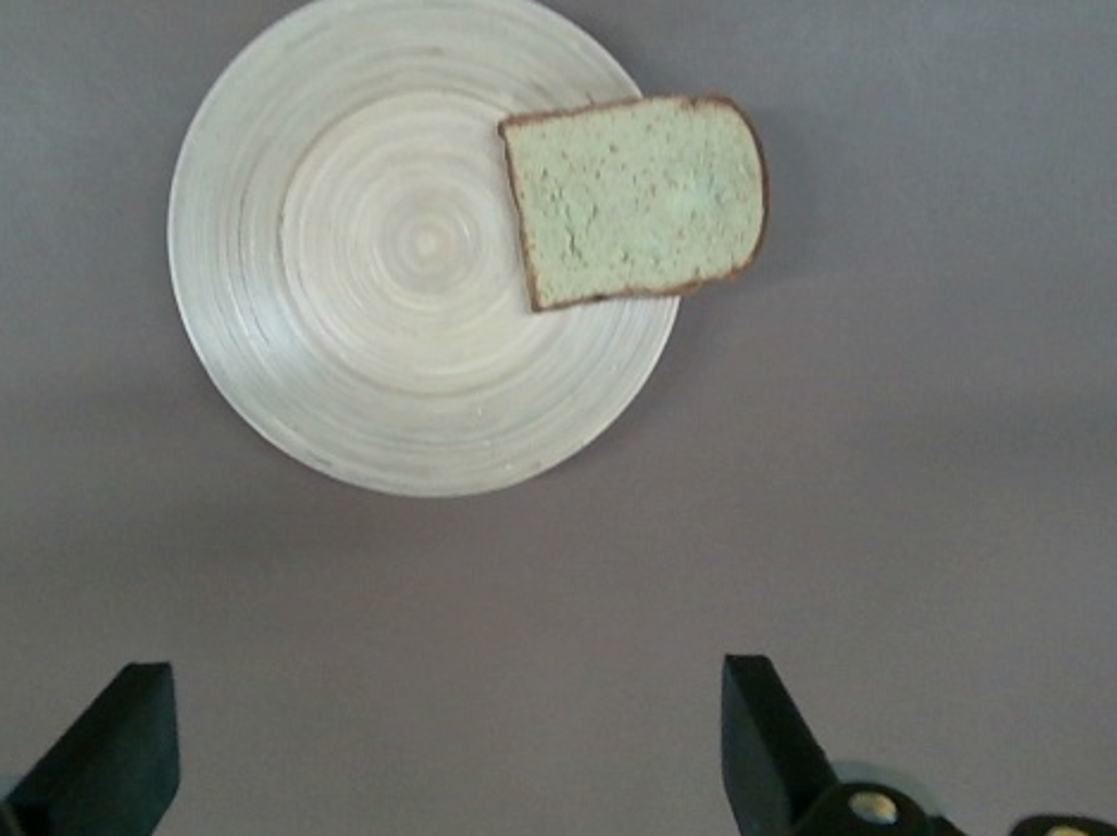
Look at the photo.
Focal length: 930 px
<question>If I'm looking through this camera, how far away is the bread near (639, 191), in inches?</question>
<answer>Around 20.1 in.</answer>
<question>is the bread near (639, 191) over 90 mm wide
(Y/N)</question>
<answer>Y.</answer>
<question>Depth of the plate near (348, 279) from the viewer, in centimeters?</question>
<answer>Around 57.0 cm.</answer>
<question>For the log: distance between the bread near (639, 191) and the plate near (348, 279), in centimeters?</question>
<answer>Around 18.7 cm.</answer>
